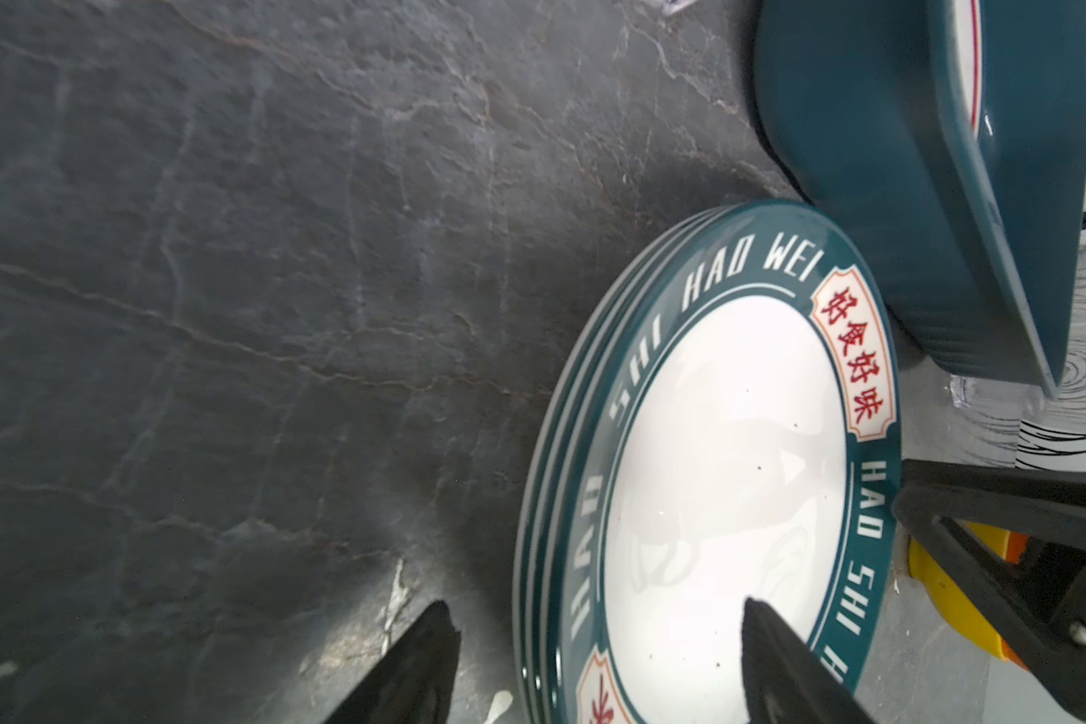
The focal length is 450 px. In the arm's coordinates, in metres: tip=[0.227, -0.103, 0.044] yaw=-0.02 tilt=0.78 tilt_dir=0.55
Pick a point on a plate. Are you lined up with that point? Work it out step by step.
Plate: pixel (724, 482)
Going straight down, the gripper lands at: (573, 604)
Offset right in the image: about 0.080 m
Offset up in the image: about 0.004 m
Image right, in the arm's axes = (cos(yaw), sin(yaw)) = (cos(-0.02), sin(-0.02)) = (1.000, -0.020)
Image up, in the arm's axes = (-sin(yaw), cos(yaw)) = (0.020, 1.000)
Move = offset right * image right + offset up * image up = 0.080 * (1.000, -0.020) + 0.004 * (0.020, 1.000) = (0.080, 0.002) m
New position = tip + move = (0.227, -0.103) + (0.080, 0.002) = (0.307, -0.101) m
Length of the move = sqrt(0.080^2 + 0.002^2) = 0.080 m
Lined up (within 0.02 m)? 0.080 >= 0.02, so no
